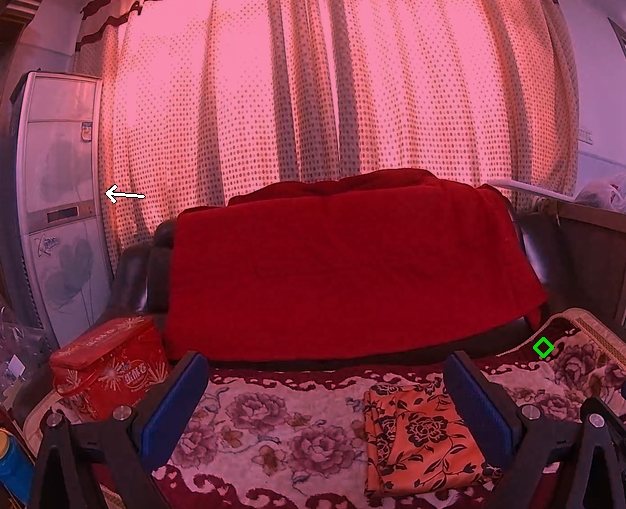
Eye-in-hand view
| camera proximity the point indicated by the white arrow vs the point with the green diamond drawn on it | The point with the green diamond drawn on it. |
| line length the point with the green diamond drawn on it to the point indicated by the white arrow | 1923mm. |
